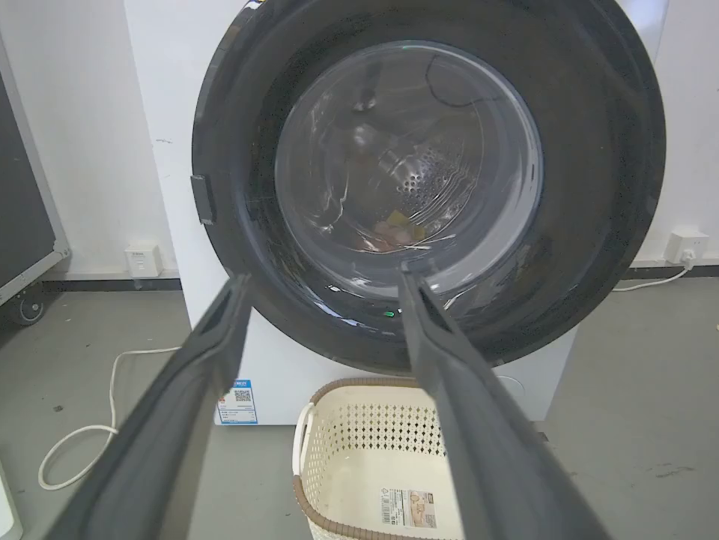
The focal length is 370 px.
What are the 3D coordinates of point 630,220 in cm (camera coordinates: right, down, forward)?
(30.0, -5.5, 42.0)

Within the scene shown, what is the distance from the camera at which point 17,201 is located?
0.89 m

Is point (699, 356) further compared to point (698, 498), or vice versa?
point (699, 356)

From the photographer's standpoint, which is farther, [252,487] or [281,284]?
[252,487]

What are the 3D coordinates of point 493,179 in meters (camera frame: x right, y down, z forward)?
(0.179, -0.122, 0.504)

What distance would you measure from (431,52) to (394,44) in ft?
0.14

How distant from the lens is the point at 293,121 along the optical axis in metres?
0.45

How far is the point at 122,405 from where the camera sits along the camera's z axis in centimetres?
75.3

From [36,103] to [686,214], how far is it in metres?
1.91

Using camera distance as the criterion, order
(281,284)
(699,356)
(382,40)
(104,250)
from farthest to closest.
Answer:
(104,250), (699,356), (281,284), (382,40)

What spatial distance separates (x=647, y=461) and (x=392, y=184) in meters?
0.67

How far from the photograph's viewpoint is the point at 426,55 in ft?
1.36

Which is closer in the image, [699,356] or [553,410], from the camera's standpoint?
[553,410]

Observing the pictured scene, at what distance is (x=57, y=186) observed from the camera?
100.6 cm

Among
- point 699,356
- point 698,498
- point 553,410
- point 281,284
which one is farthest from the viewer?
point 699,356

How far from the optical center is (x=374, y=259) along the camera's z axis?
564 millimetres

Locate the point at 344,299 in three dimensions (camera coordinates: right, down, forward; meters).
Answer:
(-0.023, 0.043, 0.533)

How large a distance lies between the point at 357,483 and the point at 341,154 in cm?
53.2

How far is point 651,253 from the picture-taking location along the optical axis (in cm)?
118.9

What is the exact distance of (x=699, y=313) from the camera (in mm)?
1057

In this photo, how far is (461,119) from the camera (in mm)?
473

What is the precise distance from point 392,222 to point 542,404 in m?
0.45

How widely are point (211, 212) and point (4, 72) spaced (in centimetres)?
93.1
